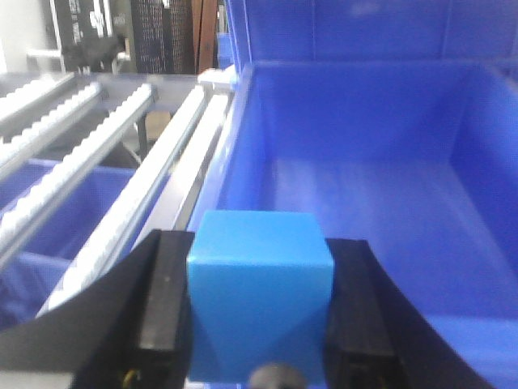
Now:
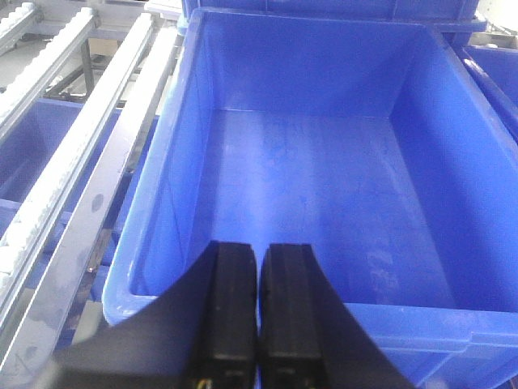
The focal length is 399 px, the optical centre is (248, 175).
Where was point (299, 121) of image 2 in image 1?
[352, 167]
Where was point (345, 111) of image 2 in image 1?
[401, 156]
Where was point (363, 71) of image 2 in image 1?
[417, 113]
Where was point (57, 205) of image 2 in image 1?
[113, 254]
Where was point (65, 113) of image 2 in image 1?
[120, 179]
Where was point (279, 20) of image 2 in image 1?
[328, 68]
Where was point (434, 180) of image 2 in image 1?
[511, 216]
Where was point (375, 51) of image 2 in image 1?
[428, 92]
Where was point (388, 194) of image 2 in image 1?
[459, 236]
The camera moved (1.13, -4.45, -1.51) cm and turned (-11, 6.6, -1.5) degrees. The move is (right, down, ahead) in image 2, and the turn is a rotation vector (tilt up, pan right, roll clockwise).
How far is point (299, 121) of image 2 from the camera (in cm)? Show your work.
In image 1: (352, 167)
Lens distortion: small
Without the rotation = (352, 167) rotated by (11, -6.6, 1.5) degrees = (307, 92)
Parallax in y = 92 - 121 = -29 px
Pixels from centre = 92 - 175 = -83 px
Depth = (focal length * move down - pixels from centre * move ahead) / parallax = (399 * (-4.45) - (-83) * (-1.51)) / (-29) = (-1775.55 - 125.33) / (-29) = -1900.88 / (-29) = 65.5 cm
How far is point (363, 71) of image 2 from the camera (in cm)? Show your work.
In image 1: (417, 113)
Lens distortion: small
Without the rotation = (417, 113) rotated by (11, -6.6, 1.5) degrees = (374, 39)
Parallax in y = 39 - 71 = -32 px
Pixels from centre = 39 - 175 = -136 px
Depth = (focal length * move down - pixels from centre * move ahead) / parallax = (399 * (-4.45) - (-136) * (-1.51)) / (-32) = (-1775.55 - 205.36) / (-32) = -1980.91 / (-32) = 61.9 cm
